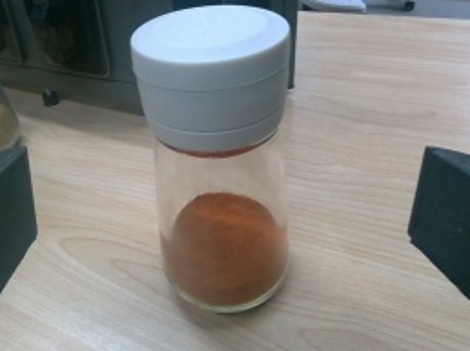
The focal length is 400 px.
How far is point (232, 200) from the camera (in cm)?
14.6
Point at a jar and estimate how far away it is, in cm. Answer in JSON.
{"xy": [210, 51], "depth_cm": 11.7}
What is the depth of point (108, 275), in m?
0.21
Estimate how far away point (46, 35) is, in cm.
31.1
